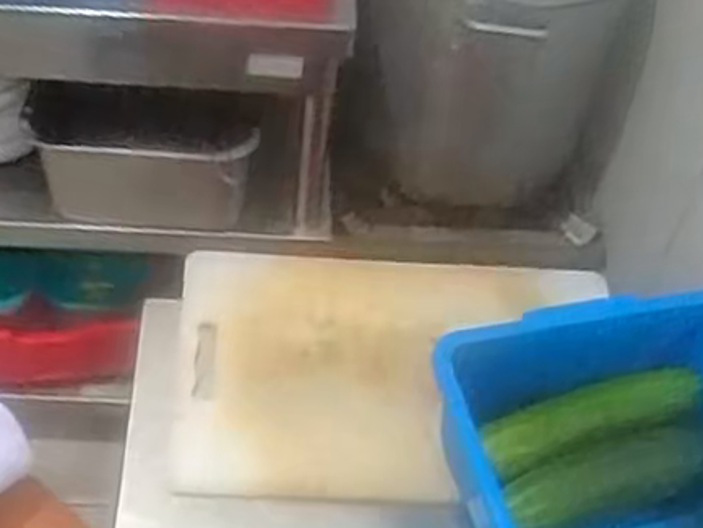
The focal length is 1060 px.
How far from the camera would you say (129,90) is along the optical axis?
1184 mm

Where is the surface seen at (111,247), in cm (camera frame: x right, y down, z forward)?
(-31.4, -2.1, 137.1)

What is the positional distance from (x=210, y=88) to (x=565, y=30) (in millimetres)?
466

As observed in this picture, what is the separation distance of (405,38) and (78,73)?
0.412m

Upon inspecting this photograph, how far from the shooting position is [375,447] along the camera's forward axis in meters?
0.759

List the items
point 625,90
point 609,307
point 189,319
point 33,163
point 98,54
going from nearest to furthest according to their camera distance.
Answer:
point 609,307 < point 189,319 < point 98,54 < point 33,163 < point 625,90

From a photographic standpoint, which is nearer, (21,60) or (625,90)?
(21,60)

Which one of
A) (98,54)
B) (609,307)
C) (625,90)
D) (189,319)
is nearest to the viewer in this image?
(609,307)

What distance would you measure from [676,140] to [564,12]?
244 millimetres

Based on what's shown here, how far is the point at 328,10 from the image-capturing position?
1.153 meters

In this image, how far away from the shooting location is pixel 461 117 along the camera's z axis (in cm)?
145.3

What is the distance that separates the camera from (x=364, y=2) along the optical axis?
1296mm

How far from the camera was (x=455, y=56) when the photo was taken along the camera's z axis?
1334mm

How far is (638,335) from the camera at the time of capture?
2.460 feet

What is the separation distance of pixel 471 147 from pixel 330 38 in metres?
0.371

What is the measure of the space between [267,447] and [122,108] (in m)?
0.583

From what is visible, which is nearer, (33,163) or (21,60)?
(21,60)

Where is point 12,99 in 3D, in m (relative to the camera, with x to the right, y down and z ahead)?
(-0.392, -0.190, 1.209)

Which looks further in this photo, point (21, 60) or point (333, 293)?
point (21, 60)

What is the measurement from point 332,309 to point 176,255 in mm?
594

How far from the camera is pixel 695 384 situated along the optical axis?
76.4 centimetres

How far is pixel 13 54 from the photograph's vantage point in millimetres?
1142

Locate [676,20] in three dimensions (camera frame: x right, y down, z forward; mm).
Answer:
(402, -302, 1347)
